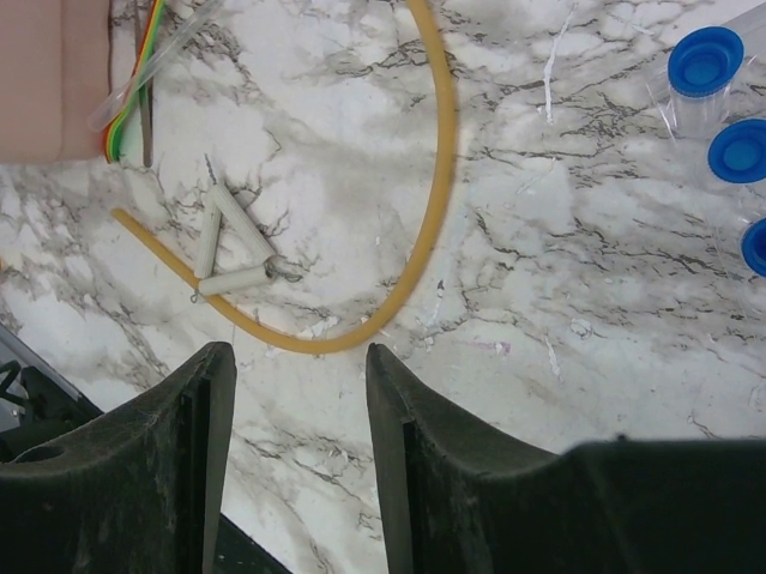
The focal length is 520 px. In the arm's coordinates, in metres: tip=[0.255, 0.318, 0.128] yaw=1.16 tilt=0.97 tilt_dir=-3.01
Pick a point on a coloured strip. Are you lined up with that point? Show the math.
Coloured strip: pixel (114, 139)
Spot straight below the gripper: (455, 312)
Gap right in the picture: about -0.247 m
Gap up in the picture: about 0.107 m
Picture right, in the arm's axes = (cos(yaw), sin(yaw)) = (cos(1.16), sin(1.16)) = (0.399, 0.917)
Picture up, in the arm's axes = (-sin(yaw), cos(yaw)) = (-0.917, 0.399)
Move = gap right * picture right + gap up * picture up = -0.247 * (0.399, 0.917) + 0.107 * (-0.917, 0.399) = (-0.197, -0.184) m
Target = tip + move = (0.255, 0.318) + (-0.197, -0.184) = (0.058, 0.134) m
Length of the move = sqrt((-0.197)^2 + (-0.184)^2) = 0.270 m
Lined up (within 0.02 m)? 0.270 >= 0.02, so no
